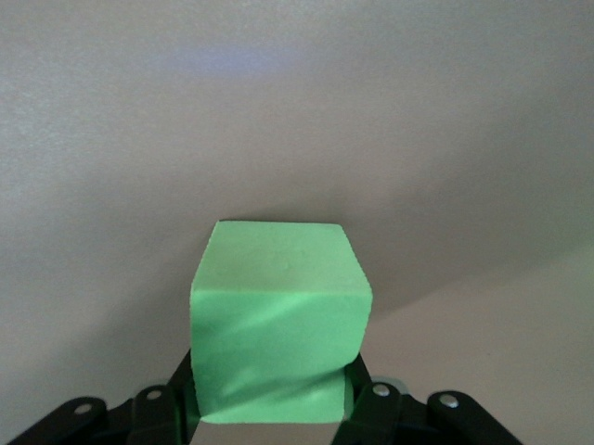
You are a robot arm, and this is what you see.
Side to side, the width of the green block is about 6 centimetres.
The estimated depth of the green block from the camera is 12 centimetres.
